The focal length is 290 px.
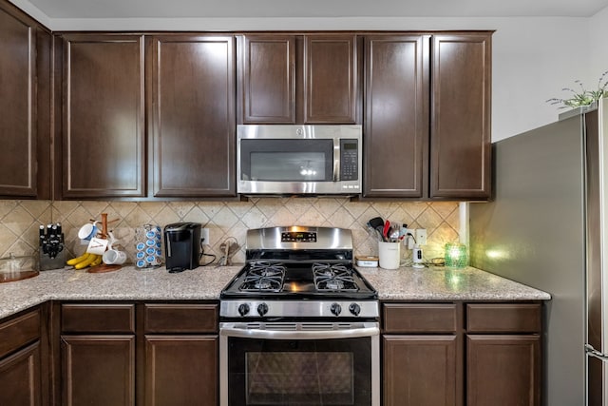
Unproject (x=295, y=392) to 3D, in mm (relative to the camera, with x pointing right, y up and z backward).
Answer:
(-42, -973, -1498)

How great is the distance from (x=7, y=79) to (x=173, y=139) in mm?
904

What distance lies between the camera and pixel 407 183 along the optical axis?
1.91 m

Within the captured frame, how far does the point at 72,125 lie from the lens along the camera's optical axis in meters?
1.89

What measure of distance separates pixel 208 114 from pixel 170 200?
0.62 metres

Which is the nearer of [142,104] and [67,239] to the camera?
[142,104]

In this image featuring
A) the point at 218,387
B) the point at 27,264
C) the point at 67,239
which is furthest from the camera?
the point at 67,239

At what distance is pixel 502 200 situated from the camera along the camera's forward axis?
185 cm

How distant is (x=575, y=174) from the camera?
4.43 ft

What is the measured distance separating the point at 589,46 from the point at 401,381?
8.81 feet

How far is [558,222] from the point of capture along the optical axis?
1.45 m

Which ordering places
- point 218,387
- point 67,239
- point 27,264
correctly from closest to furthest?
point 218,387, point 27,264, point 67,239

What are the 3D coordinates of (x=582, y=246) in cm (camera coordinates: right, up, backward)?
(127, -20, -133)

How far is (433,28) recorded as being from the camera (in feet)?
7.11

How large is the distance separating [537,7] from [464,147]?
118 cm

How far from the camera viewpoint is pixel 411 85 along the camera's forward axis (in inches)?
74.5

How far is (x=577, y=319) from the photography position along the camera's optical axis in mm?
1367

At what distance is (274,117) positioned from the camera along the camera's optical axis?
1896 millimetres

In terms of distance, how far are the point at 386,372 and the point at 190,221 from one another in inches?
65.6

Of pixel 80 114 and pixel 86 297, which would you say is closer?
pixel 86 297

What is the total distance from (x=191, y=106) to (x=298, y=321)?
4.88 ft

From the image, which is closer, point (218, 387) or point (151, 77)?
point (218, 387)

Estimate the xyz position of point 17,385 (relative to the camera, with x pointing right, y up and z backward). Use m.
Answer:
(-1.35, -0.86, -1.37)
